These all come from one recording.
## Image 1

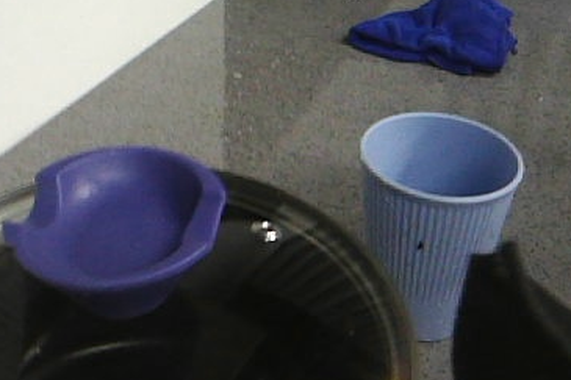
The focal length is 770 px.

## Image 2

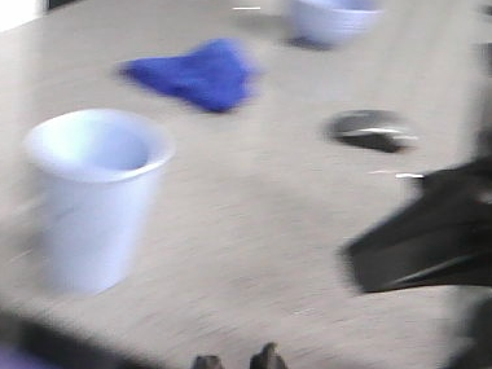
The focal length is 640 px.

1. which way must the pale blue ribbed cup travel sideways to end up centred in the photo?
right
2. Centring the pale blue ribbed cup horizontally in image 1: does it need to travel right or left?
left
